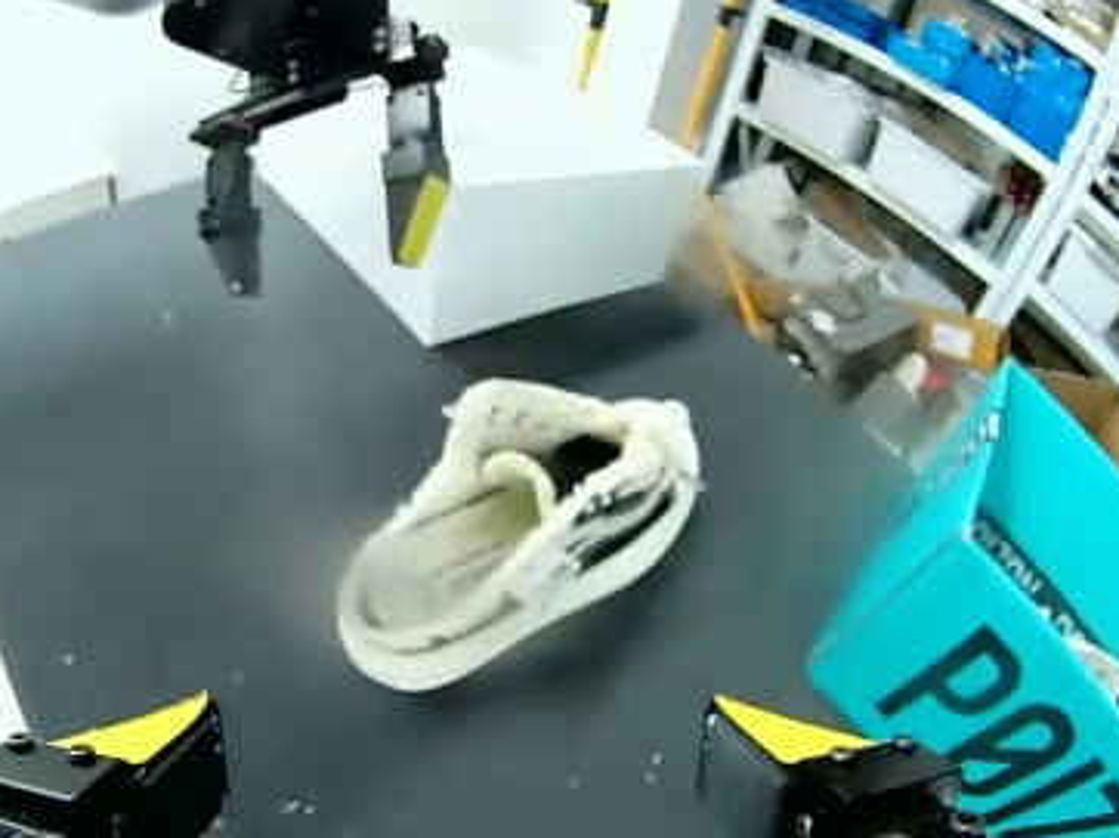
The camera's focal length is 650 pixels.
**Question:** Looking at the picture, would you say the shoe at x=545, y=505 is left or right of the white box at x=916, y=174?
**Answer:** Left.

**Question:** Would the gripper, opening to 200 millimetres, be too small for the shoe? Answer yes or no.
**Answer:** No.

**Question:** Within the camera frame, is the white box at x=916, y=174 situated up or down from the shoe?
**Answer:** Up.

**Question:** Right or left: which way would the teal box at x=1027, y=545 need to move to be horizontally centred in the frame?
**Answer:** Left.

